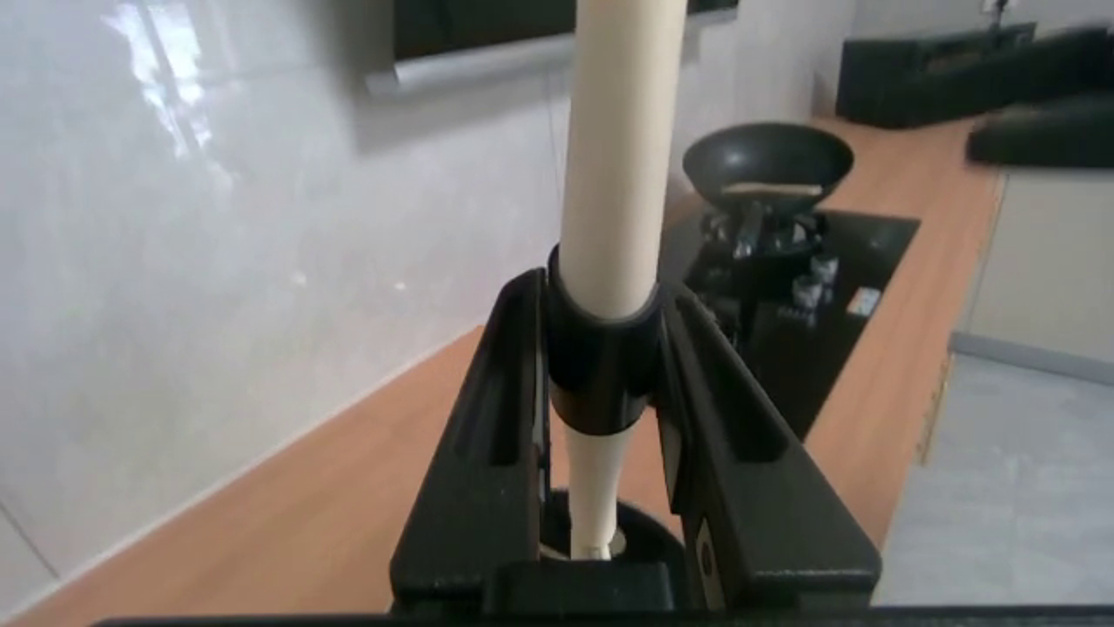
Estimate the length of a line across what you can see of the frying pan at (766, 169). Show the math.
Physical span ~ 29.0 cm
Endpoints: (683, 163), (844, 175)
Span in the image = sqrt((844 - 683)**2 + (175 - 163)**2) = 161 px
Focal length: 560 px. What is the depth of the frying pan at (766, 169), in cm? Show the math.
Distance = focal length * physical span / span in the image = 560 * 29.0 / 161 = 100.9 cm
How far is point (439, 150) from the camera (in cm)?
77.7
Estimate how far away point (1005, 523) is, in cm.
126.6
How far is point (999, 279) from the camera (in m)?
1.580
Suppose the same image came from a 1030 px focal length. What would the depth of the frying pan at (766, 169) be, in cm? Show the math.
Distance = focal length * physical span / span in the image = 1030 * 29.0 / 161 = 185.5 cm
